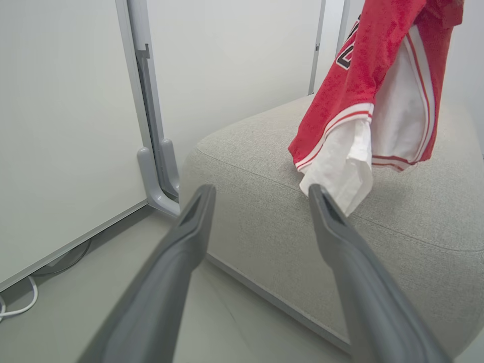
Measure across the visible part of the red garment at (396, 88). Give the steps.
True span ~ 12.3 cm
Opposite edges: (328, 73), (439, 98)
Span in the image = sqrt((439 - 328)**2 + (98 - 73)**2) = 114 px
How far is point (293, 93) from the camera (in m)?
1.351
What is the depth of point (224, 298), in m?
0.570
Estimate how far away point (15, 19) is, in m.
0.387
